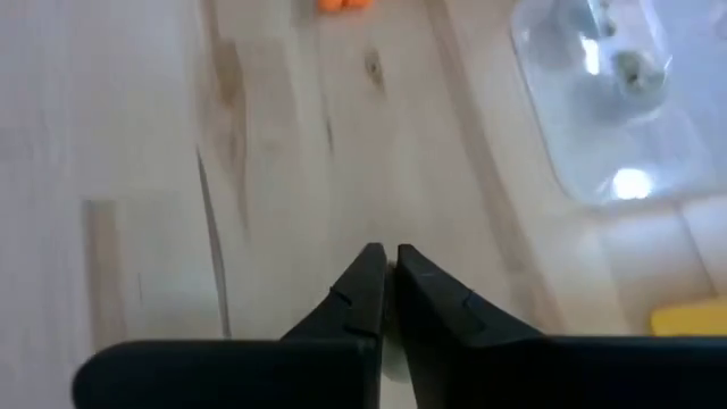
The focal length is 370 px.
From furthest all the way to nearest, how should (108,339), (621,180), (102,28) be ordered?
(621,180), (102,28), (108,339)

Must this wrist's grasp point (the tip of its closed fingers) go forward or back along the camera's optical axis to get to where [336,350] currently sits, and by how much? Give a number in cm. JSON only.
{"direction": "back", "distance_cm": 7.3}

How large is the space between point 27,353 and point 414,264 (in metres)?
0.136

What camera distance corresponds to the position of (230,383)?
0.034 m

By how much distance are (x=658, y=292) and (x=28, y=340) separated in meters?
0.264

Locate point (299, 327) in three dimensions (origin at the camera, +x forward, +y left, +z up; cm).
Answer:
(6.1, 1.0, -2.1)

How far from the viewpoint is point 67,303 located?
130mm

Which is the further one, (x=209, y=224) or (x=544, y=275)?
(x=544, y=275)

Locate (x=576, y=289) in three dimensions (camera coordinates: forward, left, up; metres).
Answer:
(0.170, -0.100, -0.040)

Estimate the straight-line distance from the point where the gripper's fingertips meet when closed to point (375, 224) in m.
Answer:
0.051

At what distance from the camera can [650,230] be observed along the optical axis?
18.6 cm

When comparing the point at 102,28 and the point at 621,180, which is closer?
the point at 102,28

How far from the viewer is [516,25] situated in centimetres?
19.7

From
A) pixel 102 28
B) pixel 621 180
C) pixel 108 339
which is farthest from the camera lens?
pixel 621 180

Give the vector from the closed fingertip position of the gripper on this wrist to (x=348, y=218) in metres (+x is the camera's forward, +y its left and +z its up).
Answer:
(0.048, 0.016, 0.012)

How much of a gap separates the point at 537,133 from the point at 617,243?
67 mm

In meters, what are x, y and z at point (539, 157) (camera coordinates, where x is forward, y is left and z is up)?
(0.183, -0.088, 0.022)

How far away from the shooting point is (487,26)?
0.196m

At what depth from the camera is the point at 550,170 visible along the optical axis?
0.182 metres

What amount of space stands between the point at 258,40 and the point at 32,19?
0.295ft

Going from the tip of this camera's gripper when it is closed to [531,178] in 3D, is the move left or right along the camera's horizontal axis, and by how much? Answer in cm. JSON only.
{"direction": "right", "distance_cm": 7.2}

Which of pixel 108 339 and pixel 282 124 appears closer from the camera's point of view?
pixel 108 339

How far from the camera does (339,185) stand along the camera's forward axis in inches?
6.29

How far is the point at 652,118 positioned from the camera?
202 mm

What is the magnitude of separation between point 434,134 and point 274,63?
8.1cm

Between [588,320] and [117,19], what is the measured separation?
24.9cm

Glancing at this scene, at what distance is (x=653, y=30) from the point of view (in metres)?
0.219
